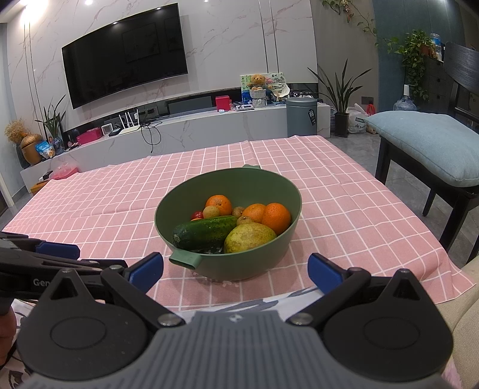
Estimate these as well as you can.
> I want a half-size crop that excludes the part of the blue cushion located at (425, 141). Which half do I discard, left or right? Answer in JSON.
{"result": "right"}
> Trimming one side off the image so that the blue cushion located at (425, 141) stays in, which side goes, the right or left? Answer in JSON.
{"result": "left"}
